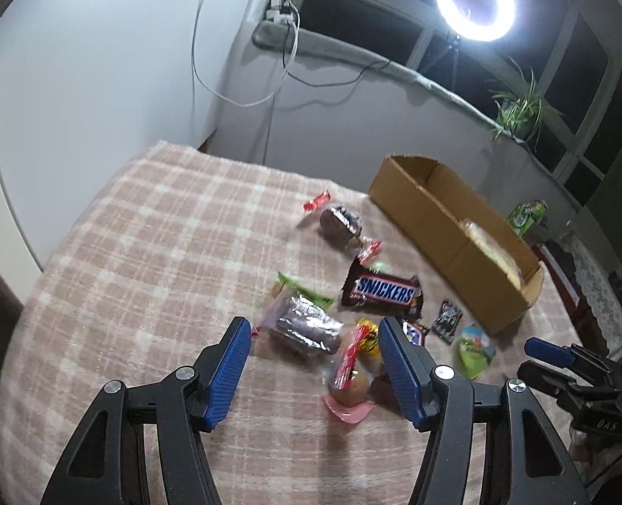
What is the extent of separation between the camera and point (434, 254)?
0.284m

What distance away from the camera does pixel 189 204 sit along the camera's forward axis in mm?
232

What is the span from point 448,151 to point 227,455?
854mm

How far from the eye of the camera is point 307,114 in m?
0.631

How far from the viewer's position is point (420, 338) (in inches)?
7.28

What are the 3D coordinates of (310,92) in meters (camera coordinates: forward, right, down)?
(0.587, -0.004, -0.411)

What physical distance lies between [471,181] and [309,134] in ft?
1.838

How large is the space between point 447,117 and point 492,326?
628mm

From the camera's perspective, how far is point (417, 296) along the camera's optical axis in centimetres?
22.4

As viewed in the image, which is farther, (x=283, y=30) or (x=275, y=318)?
(x=283, y=30)

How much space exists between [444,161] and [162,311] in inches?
32.35

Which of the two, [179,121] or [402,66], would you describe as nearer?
[179,121]

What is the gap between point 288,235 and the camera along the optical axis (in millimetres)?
248

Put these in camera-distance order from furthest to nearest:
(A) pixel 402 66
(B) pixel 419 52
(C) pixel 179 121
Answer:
(B) pixel 419 52, (A) pixel 402 66, (C) pixel 179 121

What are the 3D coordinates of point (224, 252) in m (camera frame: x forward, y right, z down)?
(0.210, -0.072, 0.000)

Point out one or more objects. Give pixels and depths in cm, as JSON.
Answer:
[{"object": "small round candy", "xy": [350, 390], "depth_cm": 14.6}, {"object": "wrapped chocolate cake", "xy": [305, 323], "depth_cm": 15.4}]

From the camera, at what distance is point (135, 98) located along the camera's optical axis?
22.0 centimetres

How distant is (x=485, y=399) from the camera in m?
0.062
